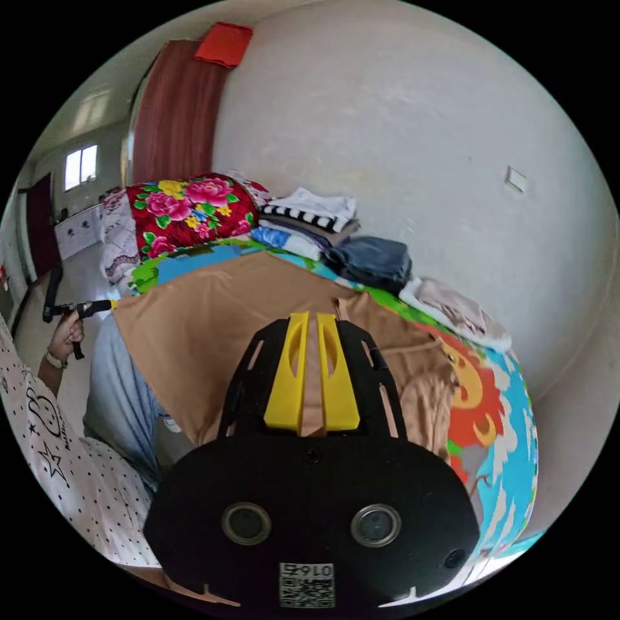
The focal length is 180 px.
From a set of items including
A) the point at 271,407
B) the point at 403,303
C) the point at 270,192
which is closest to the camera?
the point at 271,407

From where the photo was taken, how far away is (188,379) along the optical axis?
1.121 feet

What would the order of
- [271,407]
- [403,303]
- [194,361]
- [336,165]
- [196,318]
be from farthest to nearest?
[336,165]
[403,303]
[196,318]
[194,361]
[271,407]

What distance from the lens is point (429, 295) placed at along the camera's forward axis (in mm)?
766

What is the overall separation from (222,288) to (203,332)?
237 mm

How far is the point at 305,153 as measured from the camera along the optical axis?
1.02 meters

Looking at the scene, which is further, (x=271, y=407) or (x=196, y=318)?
(x=196, y=318)

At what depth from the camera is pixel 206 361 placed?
391 millimetres

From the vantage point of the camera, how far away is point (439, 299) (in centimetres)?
72.4

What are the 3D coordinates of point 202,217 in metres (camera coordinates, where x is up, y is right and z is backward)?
(0.603, -0.675, -0.892)

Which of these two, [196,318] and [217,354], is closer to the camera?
[217,354]

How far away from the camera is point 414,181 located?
2.643 ft

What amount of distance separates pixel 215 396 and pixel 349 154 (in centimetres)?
143.0

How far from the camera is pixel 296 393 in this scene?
0.227 feet

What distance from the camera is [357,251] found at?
834mm

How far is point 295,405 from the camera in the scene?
65mm

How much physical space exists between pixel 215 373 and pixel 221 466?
15.53 inches

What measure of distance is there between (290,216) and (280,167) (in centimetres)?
72.4

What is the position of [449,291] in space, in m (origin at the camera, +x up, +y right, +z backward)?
(0.140, 0.773, -0.851)

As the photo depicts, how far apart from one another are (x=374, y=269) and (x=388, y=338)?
1.138ft

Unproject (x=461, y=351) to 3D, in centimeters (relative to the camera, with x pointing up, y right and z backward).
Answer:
(-13.6, 58.4, -56.2)

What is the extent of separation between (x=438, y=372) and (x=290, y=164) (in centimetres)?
159.9

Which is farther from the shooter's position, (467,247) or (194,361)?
(467,247)
